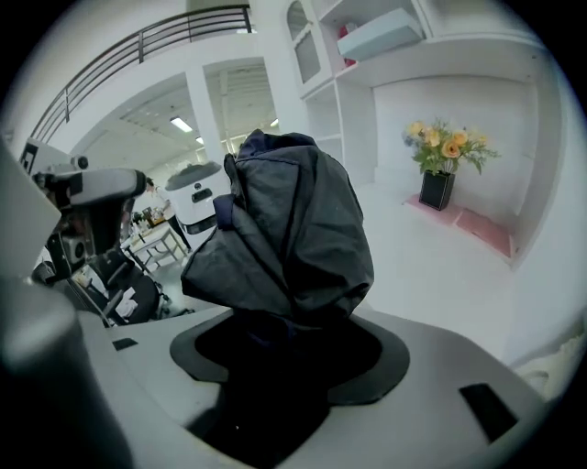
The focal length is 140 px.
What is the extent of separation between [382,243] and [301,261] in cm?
32.1

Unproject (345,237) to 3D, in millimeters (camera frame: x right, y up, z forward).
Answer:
(29, -1, 74)

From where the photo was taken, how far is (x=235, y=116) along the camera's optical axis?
2.738m

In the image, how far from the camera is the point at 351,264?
7.2 centimetres

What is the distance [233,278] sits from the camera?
0.069 meters

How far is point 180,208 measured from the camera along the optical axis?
2.918 feet

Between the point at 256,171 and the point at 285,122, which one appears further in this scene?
the point at 285,122

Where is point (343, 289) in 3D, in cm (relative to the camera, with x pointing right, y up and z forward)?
(2.7, -2.8, 6.8)

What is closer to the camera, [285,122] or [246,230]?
[246,230]

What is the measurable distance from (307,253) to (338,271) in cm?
1.9

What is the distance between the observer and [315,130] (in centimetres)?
69.7

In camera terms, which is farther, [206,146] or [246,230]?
[206,146]

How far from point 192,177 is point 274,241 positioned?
3.779 feet

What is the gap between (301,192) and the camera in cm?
7.6

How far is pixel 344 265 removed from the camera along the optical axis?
0.071 meters

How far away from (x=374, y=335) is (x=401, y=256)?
281 mm

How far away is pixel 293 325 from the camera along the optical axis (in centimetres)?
6.9
